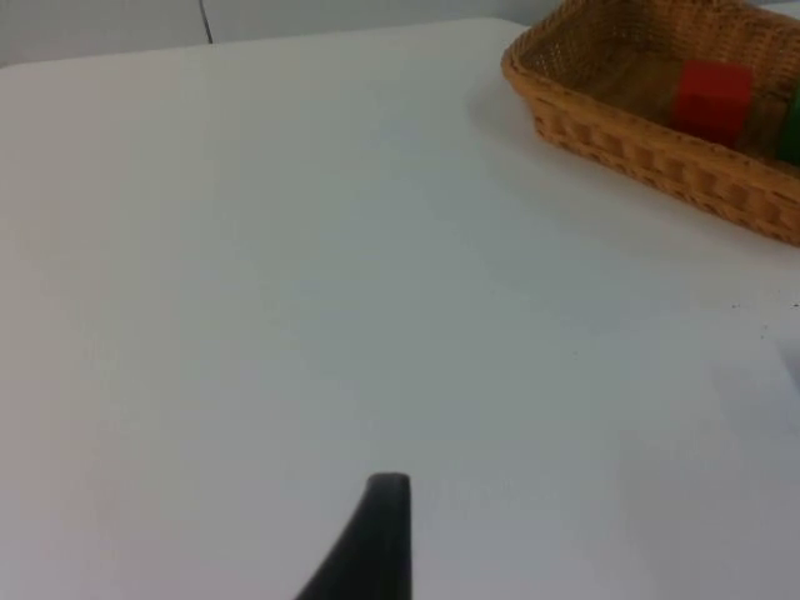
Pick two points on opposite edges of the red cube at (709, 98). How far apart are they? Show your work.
Actual size ≈ 5.0 cm
Edges: (678, 90), (748, 109)
Size in the image = sqrt((748 - 678)^2 + (109 - 90)^2) = 73 px
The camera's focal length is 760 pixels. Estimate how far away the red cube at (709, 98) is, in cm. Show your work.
Distance from the camera = focal length * actual size / size in the image = 760 * 5.0 / 73 = 52.1 cm
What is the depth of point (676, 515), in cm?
41.5
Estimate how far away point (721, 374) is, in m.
0.473
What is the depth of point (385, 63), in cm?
70.0
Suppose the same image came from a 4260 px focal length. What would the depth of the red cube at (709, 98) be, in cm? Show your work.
Distance from the camera = focal length * actual size / size in the image = 4260 * 5.0 / 73 = 291.8 cm
